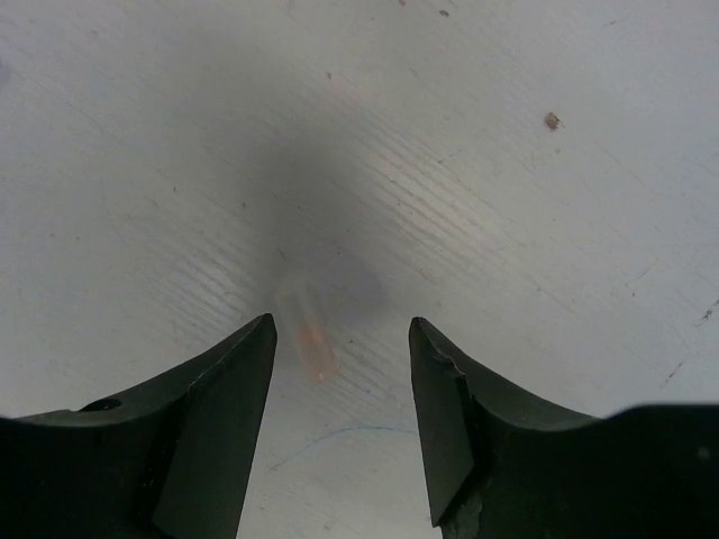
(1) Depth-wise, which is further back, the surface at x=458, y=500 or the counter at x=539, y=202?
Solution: The counter at x=539, y=202
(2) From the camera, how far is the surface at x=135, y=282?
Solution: 6.5 inches
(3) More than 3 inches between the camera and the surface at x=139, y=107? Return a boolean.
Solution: True
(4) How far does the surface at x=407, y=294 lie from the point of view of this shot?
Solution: 7.0 inches
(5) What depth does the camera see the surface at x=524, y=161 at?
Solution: 6.6 inches
